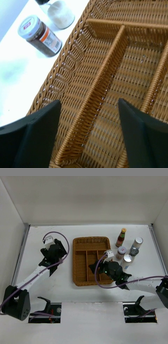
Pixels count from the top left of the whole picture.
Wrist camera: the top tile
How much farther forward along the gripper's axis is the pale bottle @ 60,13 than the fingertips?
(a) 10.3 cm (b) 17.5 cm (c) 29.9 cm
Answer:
c
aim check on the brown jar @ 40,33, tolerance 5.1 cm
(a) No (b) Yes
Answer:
a
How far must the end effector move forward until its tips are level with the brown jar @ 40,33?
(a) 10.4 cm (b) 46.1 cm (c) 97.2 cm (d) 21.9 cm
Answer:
d
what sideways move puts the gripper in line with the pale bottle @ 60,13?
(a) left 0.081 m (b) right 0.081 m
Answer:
a
